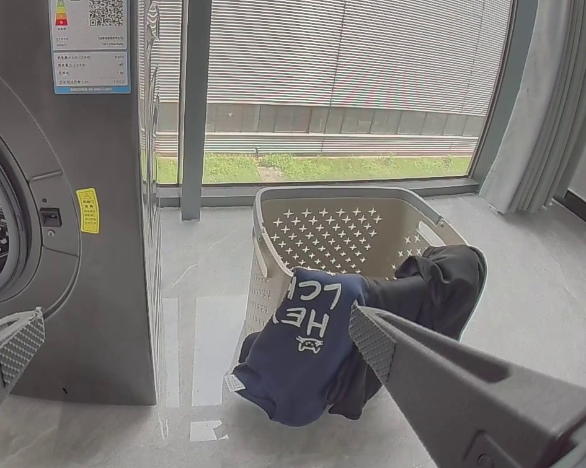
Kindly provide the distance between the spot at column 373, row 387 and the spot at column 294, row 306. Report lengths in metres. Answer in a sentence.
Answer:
As the crow flies, the spot at column 373, row 387 to the spot at column 294, row 306 is 0.259 metres.
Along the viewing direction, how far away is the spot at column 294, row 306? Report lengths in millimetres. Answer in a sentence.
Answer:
Measured from the camera, the spot at column 294, row 306 is 476 millimetres away.
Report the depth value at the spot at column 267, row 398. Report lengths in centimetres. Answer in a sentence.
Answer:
The spot at column 267, row 398 sits 55.8 centimetres from the camera.
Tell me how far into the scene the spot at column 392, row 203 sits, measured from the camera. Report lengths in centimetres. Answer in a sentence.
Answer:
The distance from the camera to the spot at column 392, row 203 is 75.6 centimetres.
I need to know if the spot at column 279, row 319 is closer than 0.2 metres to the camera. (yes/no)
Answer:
No.
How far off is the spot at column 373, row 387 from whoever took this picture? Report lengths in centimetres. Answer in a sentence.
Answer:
The range from the camera to the spot at column 373, row 387 is 59.4 centimetres.
